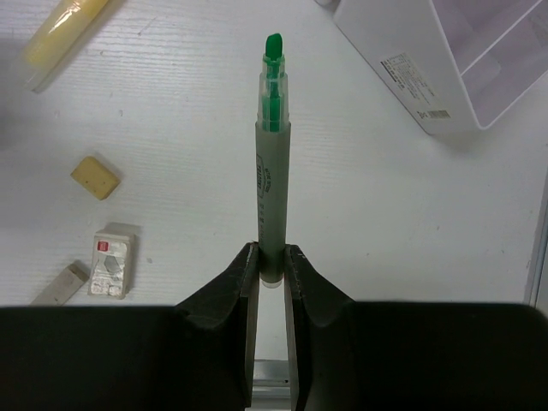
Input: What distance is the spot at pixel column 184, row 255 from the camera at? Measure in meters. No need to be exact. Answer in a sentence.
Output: The distance between the lens and the spot at pixel column 184, row 255 is 0.31 meters.
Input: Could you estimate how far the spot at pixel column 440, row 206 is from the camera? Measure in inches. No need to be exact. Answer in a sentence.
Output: In this image, the depth of the spot at pixel column 440, row 206 is roughly 12 inches.
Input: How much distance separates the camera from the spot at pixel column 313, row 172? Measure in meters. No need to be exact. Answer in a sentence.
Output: The spot at pixel column 313, row 172 is at a depth of 0.30 meters.
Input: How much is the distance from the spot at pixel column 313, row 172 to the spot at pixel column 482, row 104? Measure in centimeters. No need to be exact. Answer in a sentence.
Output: The segment joining the spot at pixel column 313, row 172 and the spot at pixel column 482, row 104 has a length of 14 centimeters.
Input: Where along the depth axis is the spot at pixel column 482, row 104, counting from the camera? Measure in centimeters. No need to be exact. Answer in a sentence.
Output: Seen from the camera, the spot at pixel column 482, row 104 lies at a depth of 26 centimeters.
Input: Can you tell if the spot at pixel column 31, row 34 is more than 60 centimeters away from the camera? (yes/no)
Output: No.
